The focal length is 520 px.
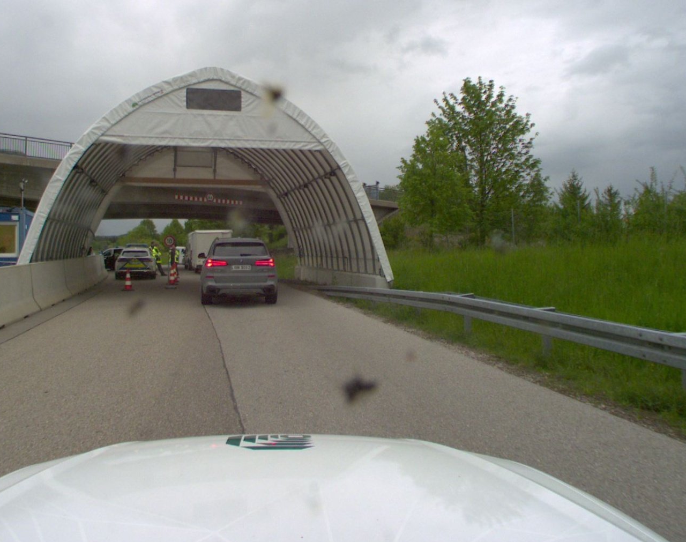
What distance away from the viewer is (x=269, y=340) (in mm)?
8427

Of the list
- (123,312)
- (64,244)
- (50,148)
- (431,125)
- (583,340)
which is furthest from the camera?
(431,125)

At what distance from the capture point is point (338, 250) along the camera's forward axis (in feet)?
66.8

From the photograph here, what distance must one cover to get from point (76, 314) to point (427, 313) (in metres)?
7.73

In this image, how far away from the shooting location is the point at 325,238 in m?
21.5

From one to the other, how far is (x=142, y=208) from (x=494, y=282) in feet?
108

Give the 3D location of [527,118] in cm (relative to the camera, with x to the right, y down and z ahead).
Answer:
(1059, -899, 3245)

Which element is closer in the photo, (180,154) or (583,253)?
(583,253)

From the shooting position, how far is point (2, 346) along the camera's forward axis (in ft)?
24.6

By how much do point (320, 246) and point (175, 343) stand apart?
14726 mm

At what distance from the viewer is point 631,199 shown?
18.3 metres

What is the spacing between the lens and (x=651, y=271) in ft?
32.5

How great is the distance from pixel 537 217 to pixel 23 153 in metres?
29.3

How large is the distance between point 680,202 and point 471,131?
18.8 meters

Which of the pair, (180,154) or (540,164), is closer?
(180,154)

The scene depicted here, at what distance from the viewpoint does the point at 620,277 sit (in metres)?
10.3

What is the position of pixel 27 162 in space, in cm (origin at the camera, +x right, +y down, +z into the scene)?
(-1755, -589, 2617)

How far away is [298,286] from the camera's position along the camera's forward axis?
2000 cm

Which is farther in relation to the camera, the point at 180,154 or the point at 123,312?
the point at 180,154

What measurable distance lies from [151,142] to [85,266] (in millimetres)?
7081

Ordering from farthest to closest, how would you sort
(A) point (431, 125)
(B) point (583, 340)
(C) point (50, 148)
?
(A) point (431, 125) > (C) point (50, 148) > (B) point (583, 340)

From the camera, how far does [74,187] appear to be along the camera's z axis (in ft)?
52.7

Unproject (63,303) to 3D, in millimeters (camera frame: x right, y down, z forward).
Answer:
(-7690, 892, 13302)
